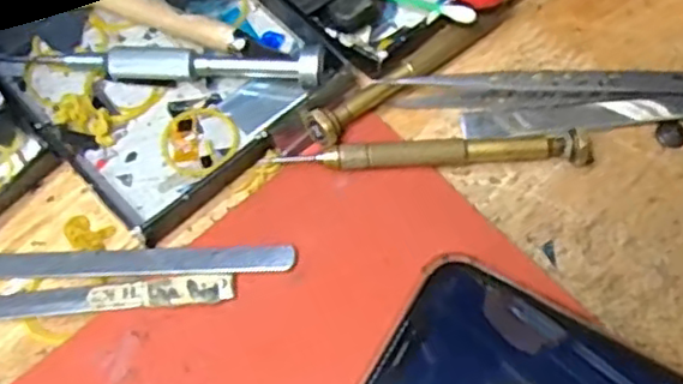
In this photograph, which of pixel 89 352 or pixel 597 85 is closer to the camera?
pixel 89 352

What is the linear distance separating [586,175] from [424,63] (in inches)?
2.77

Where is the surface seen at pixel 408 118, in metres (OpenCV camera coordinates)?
(0.025, -0.027, 0.290)

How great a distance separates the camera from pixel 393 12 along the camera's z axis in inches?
12.01

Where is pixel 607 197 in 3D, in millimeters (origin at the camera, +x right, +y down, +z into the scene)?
(92, 2, 273)

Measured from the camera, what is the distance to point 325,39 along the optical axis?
285mm

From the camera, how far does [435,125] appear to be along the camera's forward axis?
28.8cm

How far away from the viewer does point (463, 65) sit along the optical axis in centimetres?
29.7

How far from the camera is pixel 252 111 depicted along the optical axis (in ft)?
0.970

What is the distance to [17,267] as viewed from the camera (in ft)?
0.888

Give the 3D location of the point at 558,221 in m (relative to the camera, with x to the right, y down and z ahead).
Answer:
(0.074, 0.010, 0.271)

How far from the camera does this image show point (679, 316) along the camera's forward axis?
0.832 ft

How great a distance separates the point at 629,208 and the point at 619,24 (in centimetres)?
7.8

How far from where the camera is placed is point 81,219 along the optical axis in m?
0.277

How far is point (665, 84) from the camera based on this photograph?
286mm

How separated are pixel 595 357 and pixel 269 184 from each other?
0.397 feet

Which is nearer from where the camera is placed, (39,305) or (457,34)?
(39,305)

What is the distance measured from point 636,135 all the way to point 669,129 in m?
0.011

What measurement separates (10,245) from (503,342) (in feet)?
0.564

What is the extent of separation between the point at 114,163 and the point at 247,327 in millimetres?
80
